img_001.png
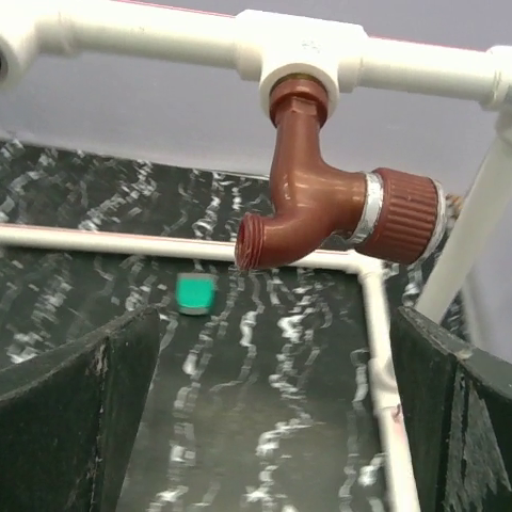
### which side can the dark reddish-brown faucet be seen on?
right

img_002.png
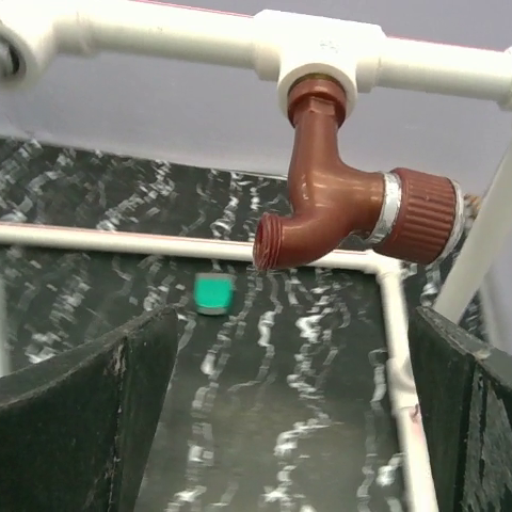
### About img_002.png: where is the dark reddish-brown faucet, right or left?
right

